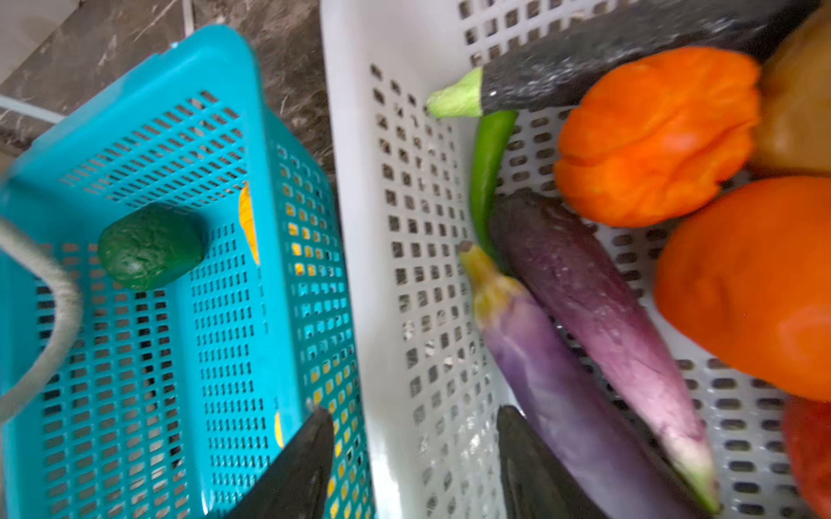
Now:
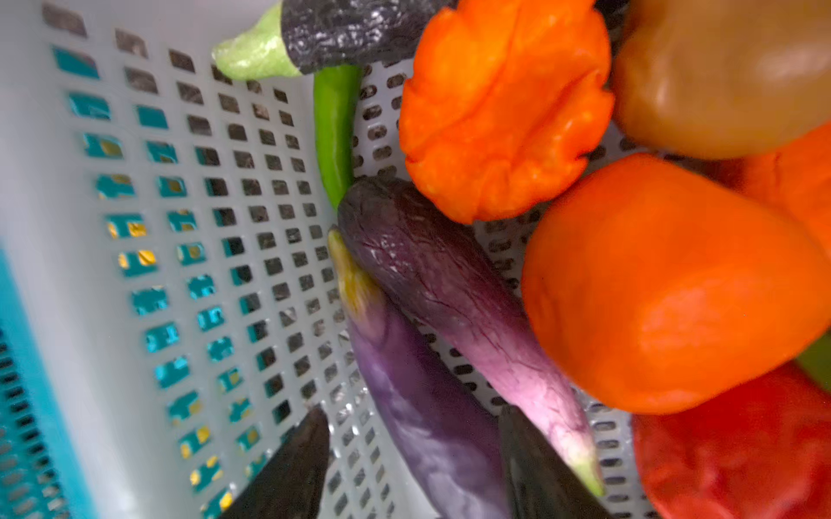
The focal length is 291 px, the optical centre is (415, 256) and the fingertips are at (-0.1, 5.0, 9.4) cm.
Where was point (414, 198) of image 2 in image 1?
[556, 212]
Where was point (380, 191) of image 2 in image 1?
[527, 204]
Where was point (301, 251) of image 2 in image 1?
[437, 265]
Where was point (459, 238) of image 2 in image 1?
[592, 248]
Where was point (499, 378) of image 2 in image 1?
[615, 370]
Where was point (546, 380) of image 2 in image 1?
[664, 382]
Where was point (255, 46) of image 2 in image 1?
[459, 94]
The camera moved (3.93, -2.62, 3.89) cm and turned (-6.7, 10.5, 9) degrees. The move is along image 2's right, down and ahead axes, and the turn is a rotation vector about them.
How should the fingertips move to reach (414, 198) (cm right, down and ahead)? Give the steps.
Match in image 1: (556, 212)
Lens distortion: small
Without the rotation = (556, 212) rotated by (6.7, -10.5, -9) degrees = (487, 164)
Parallax in x = 487 - 414 = 73 px
Pixels from centre = 487 - 415 = 72 px
Depth = (focal length * move right - pixels from centre * move ahead) / parallax = (291 * 3.93 - 72 * 3.89) / 73 = (1143.63 - 280.08) / 73 = 863.55 / 73 = 11.8 cm
Right of the camera ≈ 0.0 cm
Down from the camera ≈ -2.2 cm
Offset = (right, down, depth) - fingertips = (0.0, -2.2, 11.8) - (-0.1, 5.0, 9.4) = (0.1, -7.2, 2.4) cm
Between the fingers? no
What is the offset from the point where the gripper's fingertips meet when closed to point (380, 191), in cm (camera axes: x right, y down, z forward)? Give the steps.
Match in image 1: (527, 204)
Lens distortion: small
Without the rotation = (527, 204) rotated by (6.7, -10.5, -9) degrees = (460, 159)
Parallax in x = 460 - 380 = 80 px
Pixels from centre = 460 - 415 = 45 px
Depth = (focal length * move right - pixels from centre * move ahead) / parallax = (291 * 3.93 - 45 * 3.89) / 80 = (1143.63 - 175.05) / 80 = 968.58 / 80 = 12.1 cm
Right of the camera ≈ -1.5 cm
Down from the camera ≈ -2.5 cm
Offset = (right, down, depth) - fingertips = (-1.5, -2.5, 12.1) - (-0.1, 5.0, 9.4) = (-1.4, -7.5, 2.7) cm
Between the fingers? no
